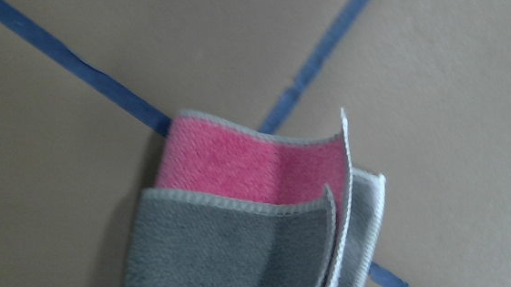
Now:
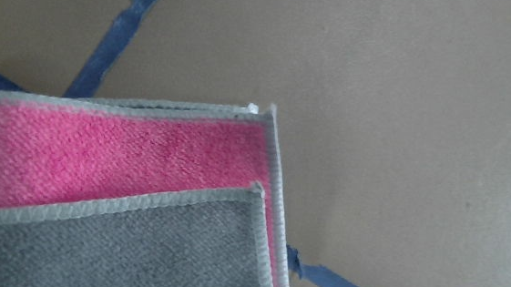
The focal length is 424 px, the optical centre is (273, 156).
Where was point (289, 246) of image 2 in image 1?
[400, 278]
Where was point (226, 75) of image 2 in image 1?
[361, 139]
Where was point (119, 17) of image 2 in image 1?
[285, 94]
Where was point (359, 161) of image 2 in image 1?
[464, 213]
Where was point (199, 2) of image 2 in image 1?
[344, 80]
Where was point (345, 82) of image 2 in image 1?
[457, 146]
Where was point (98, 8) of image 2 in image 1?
[269, 86]
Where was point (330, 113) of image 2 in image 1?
[442, 172]
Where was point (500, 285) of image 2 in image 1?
out of view
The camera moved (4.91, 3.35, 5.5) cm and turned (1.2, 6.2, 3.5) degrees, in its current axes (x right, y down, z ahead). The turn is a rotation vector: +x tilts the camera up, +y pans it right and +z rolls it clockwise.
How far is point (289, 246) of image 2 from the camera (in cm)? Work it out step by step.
In image 1: (400, 278)
Lens distortion: small
Corrected for the turn = (400, 278) rotated by (-1.2, -6.2, -3.5) degrees = (359, 278)
Disparity in x = 359 − 289 = 70 px
Pixels from centre = 359 − 273 = 86 px
Depth = (focal length × move right − pixels from centre × move ahead) ÷ disparity = (424 × 4.91 − 86 × 5.5) ÷ 70 = (2081.84 − 473) ÷ 70 = 1608.84 ÷ 70 = 23.0 cm
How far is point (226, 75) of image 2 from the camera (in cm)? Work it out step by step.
In image 1: (361, 139)
Lens distortion: small
Corrected for the turn = (361, 139) rotated by (-1.2, -6.2, -3.5) degrees = (313, 144)
Disparity in x = 313 − 226 = 87 px
Pixels from centre = 313 − 273 = 40 px
Depth = (focal length × move right − pixels from centre × move ahead) ÷ disparity = (424 × 4.91 − 40 × 5.5) ÷ 87 = (2081.84 − 220) ÷ 87 = 1861.84 ÷ 87 = 21.4 cm
